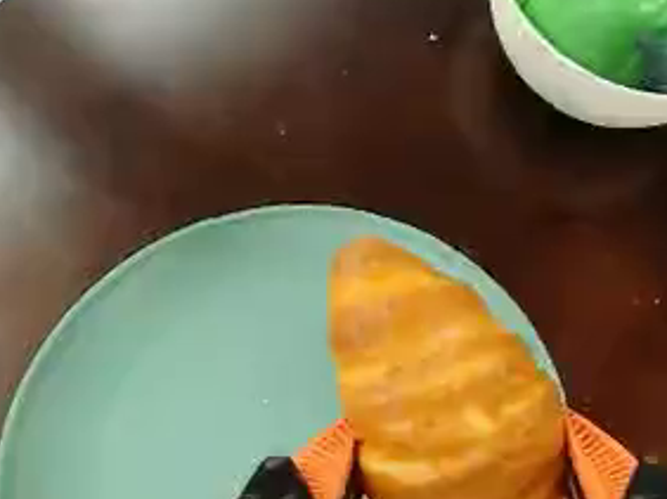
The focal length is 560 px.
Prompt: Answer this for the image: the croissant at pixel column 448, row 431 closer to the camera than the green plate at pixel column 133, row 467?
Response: yes

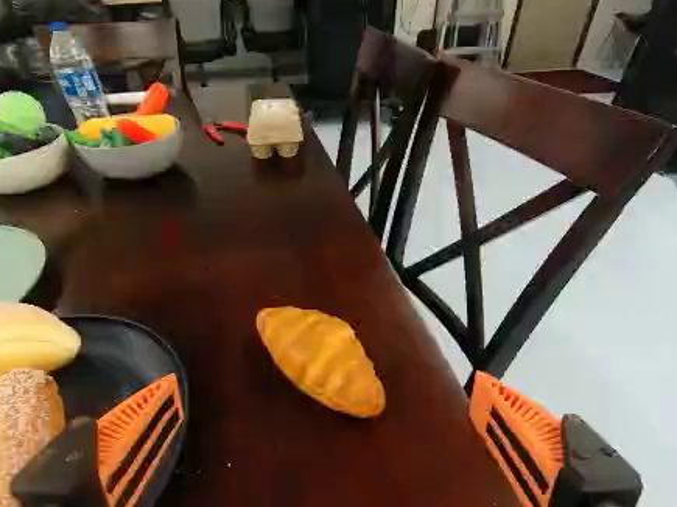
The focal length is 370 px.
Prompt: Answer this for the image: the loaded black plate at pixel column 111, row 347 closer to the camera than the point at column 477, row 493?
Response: no

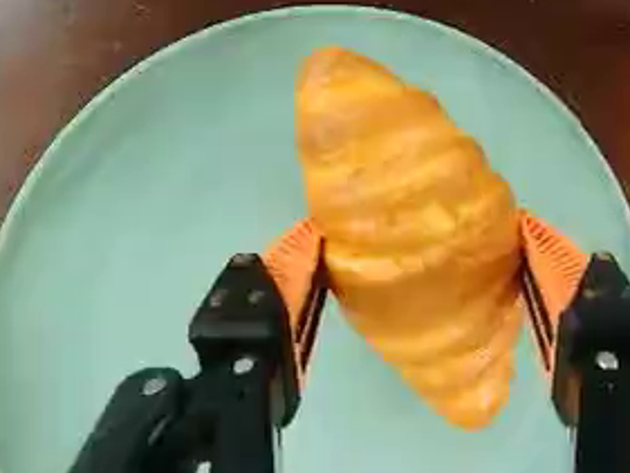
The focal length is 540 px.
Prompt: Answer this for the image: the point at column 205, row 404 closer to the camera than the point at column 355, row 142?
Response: yes

